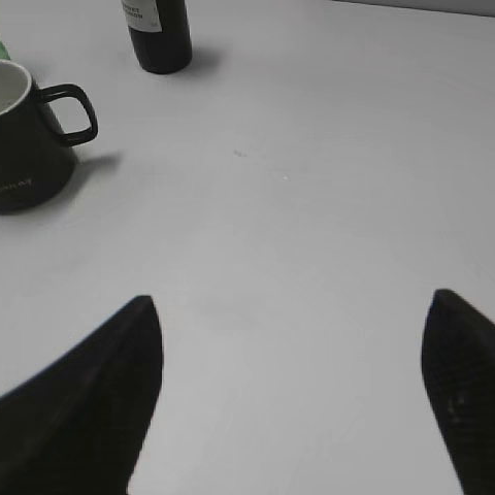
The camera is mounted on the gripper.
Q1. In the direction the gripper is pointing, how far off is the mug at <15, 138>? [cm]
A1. 26.2 cm more.

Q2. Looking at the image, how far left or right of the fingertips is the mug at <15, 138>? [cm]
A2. Around 19.4 cm to the left.

